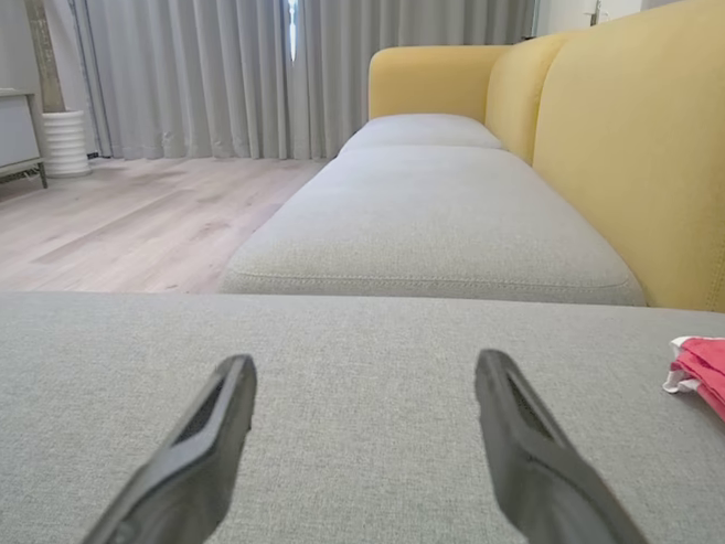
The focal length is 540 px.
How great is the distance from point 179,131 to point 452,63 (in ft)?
6.765

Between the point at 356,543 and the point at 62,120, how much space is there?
3519 millimetres

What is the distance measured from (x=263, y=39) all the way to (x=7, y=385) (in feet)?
12.074

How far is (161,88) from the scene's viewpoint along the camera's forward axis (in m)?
3.796

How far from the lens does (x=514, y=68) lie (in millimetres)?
2014

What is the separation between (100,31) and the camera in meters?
3.710

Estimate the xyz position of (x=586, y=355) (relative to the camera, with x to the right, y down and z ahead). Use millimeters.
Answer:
(160, 60, 385)

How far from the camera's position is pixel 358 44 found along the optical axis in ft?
11.802

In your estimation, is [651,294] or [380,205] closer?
[651,294]

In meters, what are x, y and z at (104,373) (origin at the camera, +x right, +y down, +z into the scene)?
(-0.172, 0.068, 0.354)

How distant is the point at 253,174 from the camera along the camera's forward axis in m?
3.266

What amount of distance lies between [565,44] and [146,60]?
10.175 feet

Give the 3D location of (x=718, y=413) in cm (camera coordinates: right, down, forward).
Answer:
(20.3, 8.0, 30.1)

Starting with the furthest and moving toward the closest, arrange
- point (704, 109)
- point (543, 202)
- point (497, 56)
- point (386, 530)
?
point (497, 56) > point (543, 202) > point (704, 109) > point (386, 530)

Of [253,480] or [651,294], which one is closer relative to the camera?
[253,480]

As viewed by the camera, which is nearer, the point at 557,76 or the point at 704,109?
the point at 704,109

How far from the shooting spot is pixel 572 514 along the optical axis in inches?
2.70

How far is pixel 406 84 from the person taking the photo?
282.2cm

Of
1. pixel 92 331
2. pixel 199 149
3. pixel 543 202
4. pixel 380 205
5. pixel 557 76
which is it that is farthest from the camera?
pixel 199 149

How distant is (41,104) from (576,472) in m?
3.723

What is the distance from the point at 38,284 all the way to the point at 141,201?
3.530ft

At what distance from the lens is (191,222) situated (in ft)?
7.373

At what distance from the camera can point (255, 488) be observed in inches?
10.06
